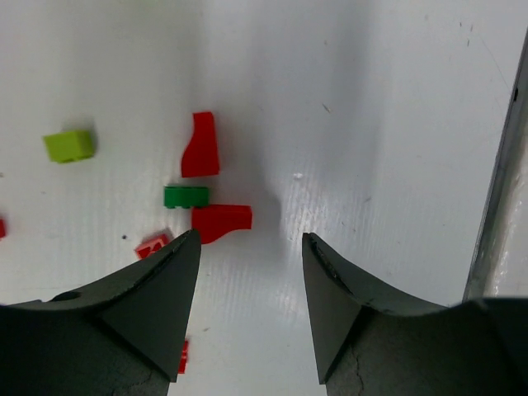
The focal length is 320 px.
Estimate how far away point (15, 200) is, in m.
0.173
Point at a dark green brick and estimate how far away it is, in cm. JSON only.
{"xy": [186, 195], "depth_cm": 17.5}
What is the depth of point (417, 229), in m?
0.198
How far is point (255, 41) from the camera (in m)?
0.169
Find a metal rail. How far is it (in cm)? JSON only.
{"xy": [496, 206], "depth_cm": 19.9}
